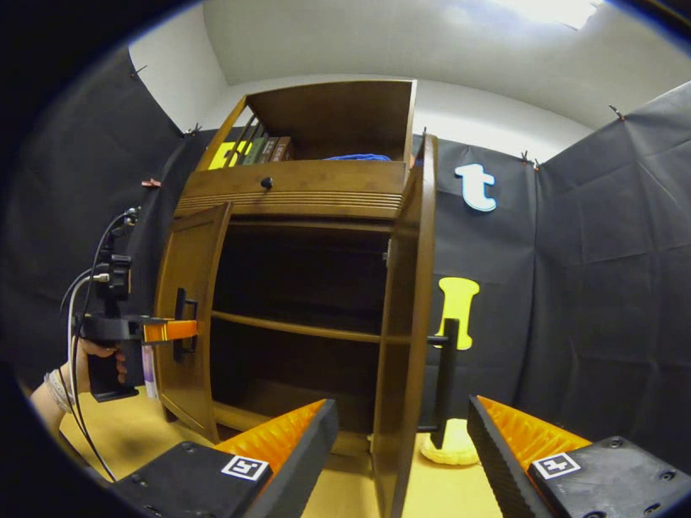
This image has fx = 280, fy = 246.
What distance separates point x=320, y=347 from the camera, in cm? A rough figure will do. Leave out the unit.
89

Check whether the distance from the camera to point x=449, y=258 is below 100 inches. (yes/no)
Yes

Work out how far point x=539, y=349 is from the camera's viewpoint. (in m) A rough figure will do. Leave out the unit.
0.86

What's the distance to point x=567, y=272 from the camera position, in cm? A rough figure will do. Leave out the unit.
82

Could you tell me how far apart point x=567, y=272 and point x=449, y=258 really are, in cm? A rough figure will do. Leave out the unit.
52

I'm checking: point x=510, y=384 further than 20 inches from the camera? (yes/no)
Yes

